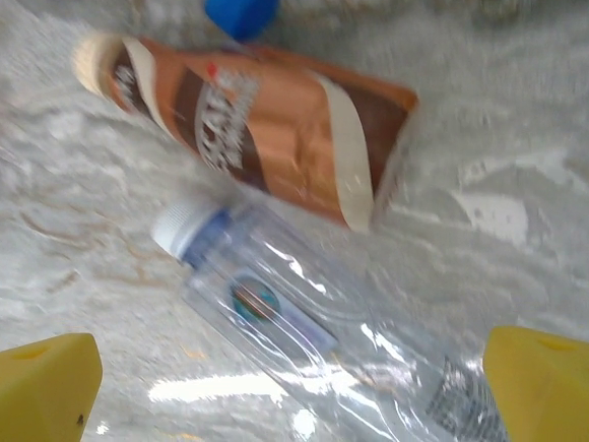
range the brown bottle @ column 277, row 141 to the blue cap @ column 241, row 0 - 6.7 centimeters
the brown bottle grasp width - 5.1 centimeters
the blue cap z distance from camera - 16.2 centimeters
